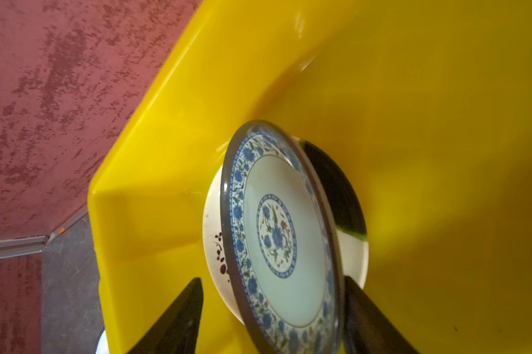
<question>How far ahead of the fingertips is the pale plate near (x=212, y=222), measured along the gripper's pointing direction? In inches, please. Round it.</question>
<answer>~3 in</answer>
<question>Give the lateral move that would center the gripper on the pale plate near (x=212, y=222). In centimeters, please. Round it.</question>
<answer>Left: 5 cm</answer>
